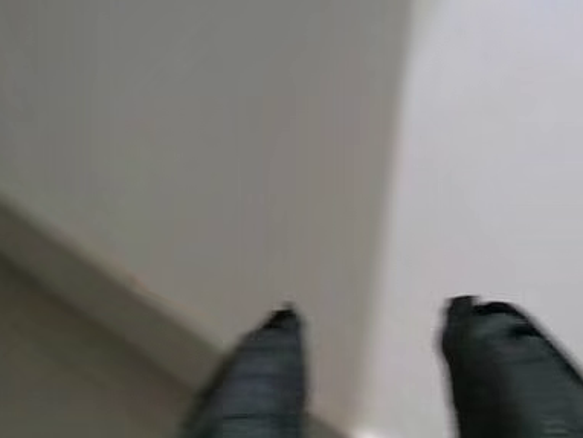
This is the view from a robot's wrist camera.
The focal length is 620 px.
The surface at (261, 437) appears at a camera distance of 2.6 inches.
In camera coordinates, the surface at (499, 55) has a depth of 17.9 inches.
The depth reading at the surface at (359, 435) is 24.0 inches.
